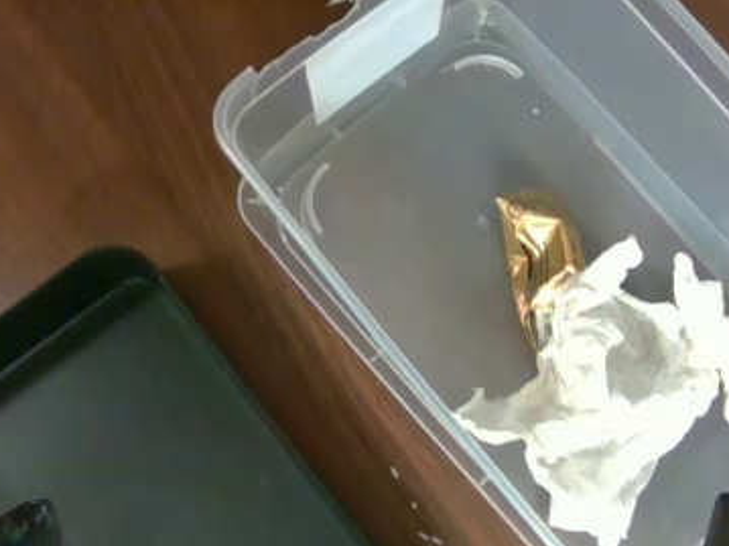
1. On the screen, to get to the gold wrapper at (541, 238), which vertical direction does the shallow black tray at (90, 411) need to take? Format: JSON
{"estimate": "up"}
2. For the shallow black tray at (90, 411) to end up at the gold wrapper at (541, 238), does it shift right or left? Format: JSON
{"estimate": "right"}
